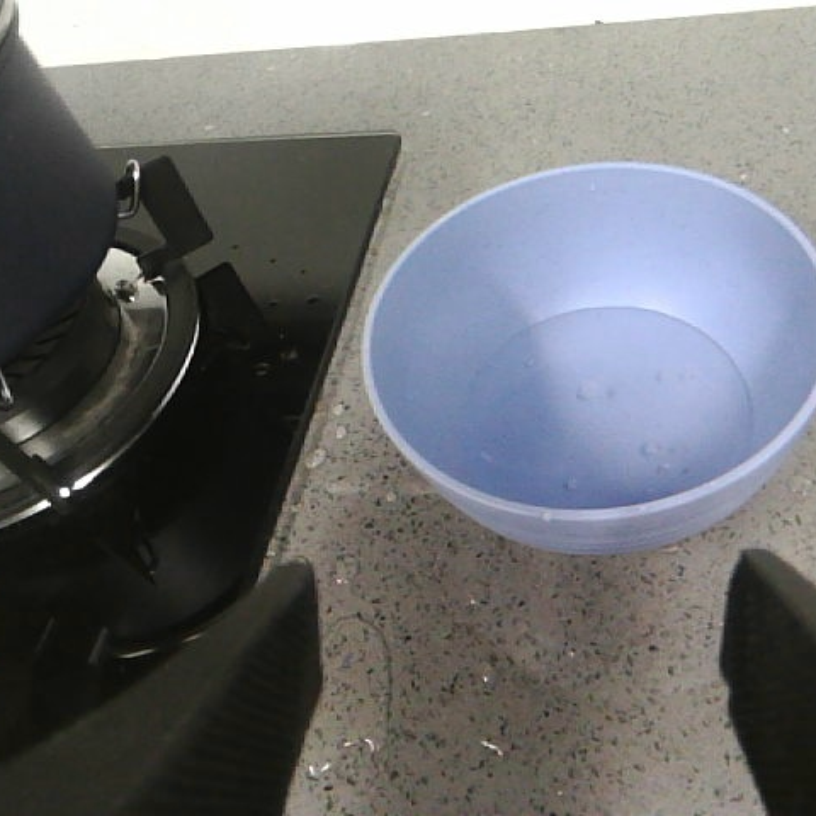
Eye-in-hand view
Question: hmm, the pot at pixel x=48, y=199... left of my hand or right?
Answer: Left.

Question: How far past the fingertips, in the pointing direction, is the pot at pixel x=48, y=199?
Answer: 19.6 centimeters.

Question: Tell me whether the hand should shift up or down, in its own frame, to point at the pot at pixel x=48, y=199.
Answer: Up.

